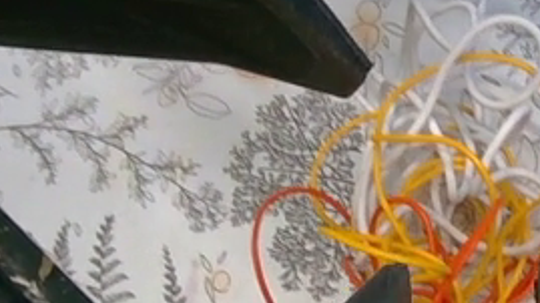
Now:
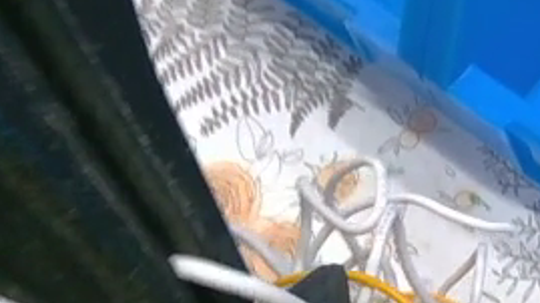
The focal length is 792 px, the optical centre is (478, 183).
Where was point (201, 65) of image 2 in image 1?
out of view
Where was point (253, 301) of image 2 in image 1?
moved
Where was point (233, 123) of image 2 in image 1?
out of view
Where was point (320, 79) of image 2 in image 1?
out of view
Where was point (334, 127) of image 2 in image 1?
out of view
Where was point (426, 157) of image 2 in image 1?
out of view
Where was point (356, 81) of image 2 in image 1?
out of view
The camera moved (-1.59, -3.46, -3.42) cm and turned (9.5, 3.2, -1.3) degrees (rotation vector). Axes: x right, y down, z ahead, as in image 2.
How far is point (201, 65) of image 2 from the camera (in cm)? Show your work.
Match in image 1: out of view, so can't triangulate
Depth by eye ≈ 38.0 cm
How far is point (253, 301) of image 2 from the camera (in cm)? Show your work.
Match in image 1: it moved, so can't triangulate
Depth by eye ≈ 11.7 cm
